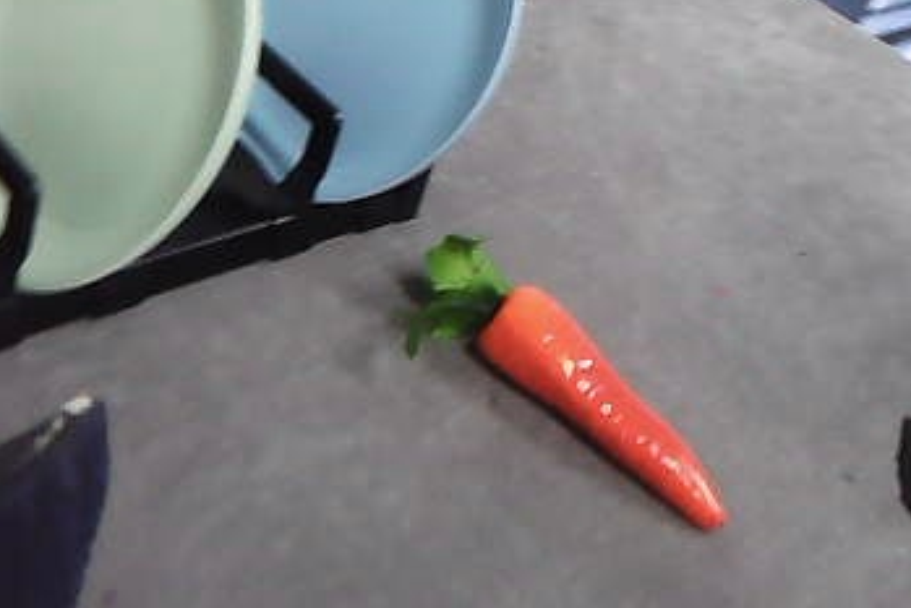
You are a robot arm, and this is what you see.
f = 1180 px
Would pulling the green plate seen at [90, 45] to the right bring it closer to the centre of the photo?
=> yes
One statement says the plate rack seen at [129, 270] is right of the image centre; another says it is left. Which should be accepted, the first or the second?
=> the second
